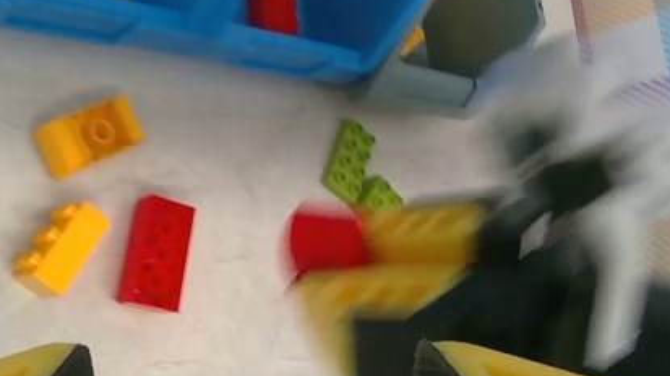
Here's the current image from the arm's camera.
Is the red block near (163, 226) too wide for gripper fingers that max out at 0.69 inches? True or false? True
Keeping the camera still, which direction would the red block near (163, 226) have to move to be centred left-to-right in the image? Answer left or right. right
